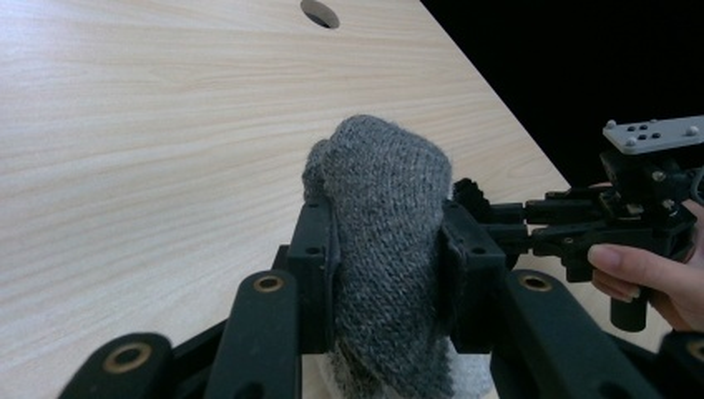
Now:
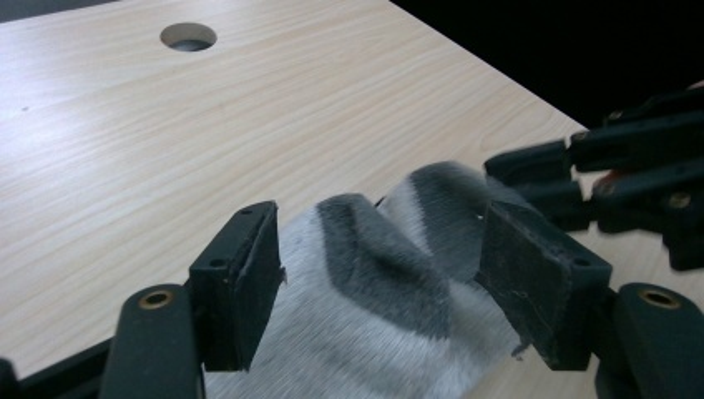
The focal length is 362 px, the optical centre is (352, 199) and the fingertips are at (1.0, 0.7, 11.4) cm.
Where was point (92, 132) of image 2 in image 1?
[260, 62]
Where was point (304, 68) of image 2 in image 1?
[400, 72]
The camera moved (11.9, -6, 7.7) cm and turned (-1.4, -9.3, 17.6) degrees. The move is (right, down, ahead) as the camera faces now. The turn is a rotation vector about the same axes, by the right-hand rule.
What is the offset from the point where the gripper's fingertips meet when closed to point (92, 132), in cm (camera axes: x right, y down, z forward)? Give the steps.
Match in image 1: (260, 62)
Lens distortion: small
Corrected for the turn = (260, 62) rotated by (1.4, 9.3, -17.6) degrees = (282, 82)
Shift in x = 282 − 92 = 190 px
Pixels from centre = 282 − 352 = -70 px
Depth = (focal length × move right − pixels from centre × move ahead) ÷ shift = (362 × 11.9 − (-70) × 7.7) ÷ 190 = (4307.8 − (-539)) ÷ 190 = 4846.8 ÷ 190 = 25.5 cm
Right of the camera ≈ -18.6 cm
Down from the camera ≈ -4.8 cm
Offset = (right, down, depth) − fingertips = (-18.6, -4.8, 25.5) − (1.0, 0.7, 11.4) = (-19.6, -5.5, 14.1) cm
Between the fingers? no
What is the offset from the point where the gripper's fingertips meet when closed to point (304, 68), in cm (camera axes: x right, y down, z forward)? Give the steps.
Match in image 1: (400, 72)
Lens distortion: small
Corrected for the turn = (400, 72) rotated by (1.4, 9.3, -17.6) degrees = (417, 41)
Shift in x = 417 − 304 = 113 px
Pixels from centre = 417 − 352 = 65 px
Depth = (focal length × move right − pixels from centre × move ahead) ÷ shift = (362 × 11.9 − 65 × 7.7) ÷ 113 = (4307.8 − 500.5) ÷ 113 = 3807.3 ÷ 113 = 33.7 cm
Right of the camera = (x − centre x) × depth ÷ focal length = (304 − 352) × 33.7 ÷ 362 = -4.5 cm
Down from the camera = (y − centre y) × depth ÷ focal length = (68 − 199) × 33.7 ÷ 362 = -12.2 cm
Offset = (right, down, depth) − fingertips = (-4.5, -12.2, 33.7) − (1.0, 0.7, 11.4) = (-5.5, -12.9, 22.3) cm
Between the fingers? no
